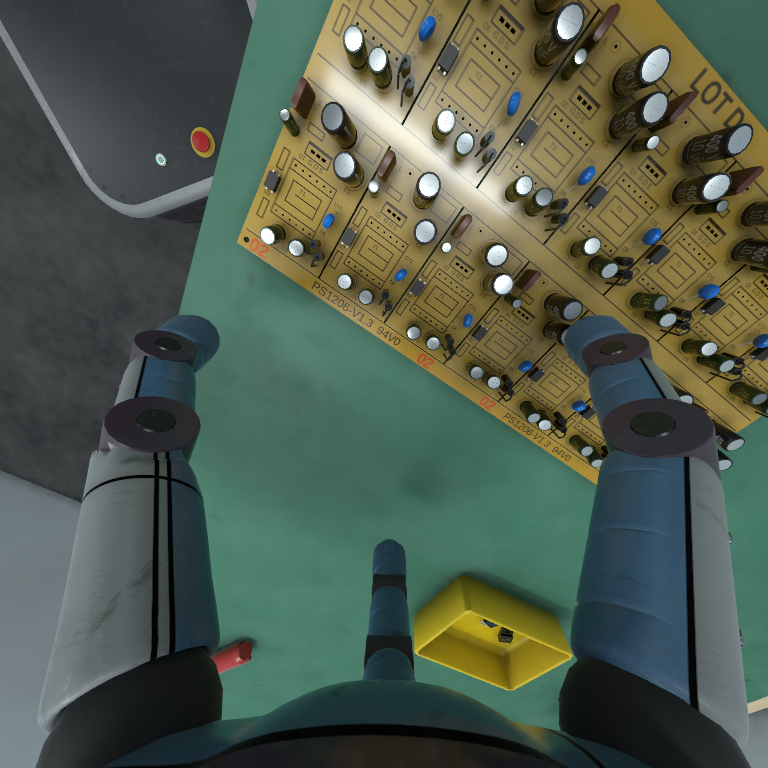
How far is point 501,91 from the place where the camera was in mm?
111

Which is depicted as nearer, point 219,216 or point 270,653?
point 219,216

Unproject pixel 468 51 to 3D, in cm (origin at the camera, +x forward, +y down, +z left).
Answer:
(10.7, -11.9, -3.0)

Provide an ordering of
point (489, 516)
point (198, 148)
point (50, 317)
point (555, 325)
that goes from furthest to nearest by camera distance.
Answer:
1. point (50, 317)
2. point (198, 148)
3. point (489, 516)
4. point (555, 325)

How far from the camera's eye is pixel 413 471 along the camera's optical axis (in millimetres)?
197

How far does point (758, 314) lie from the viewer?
13.7cm

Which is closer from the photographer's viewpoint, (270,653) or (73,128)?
(270,653)

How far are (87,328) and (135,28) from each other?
90.6cm

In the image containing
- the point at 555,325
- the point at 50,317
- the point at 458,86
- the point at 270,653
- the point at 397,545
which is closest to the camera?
the point at 458,86

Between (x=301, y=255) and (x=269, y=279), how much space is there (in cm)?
3.0

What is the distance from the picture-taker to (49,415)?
4.003 feet

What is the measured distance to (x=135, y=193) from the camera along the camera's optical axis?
0.63 metres

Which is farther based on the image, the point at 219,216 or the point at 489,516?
the point at 489,516

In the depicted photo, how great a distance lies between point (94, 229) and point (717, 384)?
137.2cm

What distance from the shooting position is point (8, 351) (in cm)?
110.5

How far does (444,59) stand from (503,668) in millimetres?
411

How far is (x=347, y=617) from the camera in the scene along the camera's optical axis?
27.4 centimetres

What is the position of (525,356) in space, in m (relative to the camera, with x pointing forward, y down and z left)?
(0.153, -0.014, -0.073)

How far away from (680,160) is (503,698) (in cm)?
46.9

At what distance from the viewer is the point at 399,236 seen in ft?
0.44

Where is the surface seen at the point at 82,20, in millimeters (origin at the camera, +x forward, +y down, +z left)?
(521, -636, 527)

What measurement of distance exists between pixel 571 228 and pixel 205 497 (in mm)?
276

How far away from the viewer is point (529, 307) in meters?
0.14
